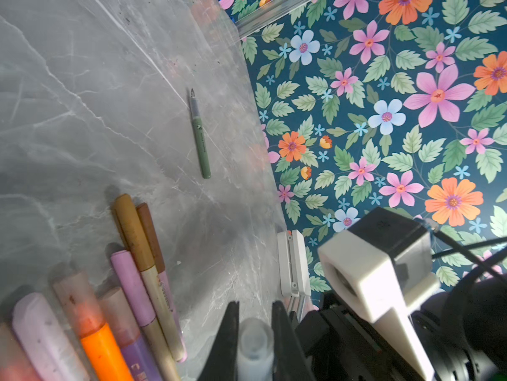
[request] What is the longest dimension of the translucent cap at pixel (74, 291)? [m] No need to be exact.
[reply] 0.04 metres.
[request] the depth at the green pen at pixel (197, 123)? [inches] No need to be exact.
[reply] 12 inches.
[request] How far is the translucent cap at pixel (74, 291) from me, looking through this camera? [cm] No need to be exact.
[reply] 13 centimetres.
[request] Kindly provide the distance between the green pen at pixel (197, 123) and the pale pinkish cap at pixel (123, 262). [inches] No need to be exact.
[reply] 8 inches.
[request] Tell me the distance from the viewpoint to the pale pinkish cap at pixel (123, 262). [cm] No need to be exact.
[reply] 16 centimetres.
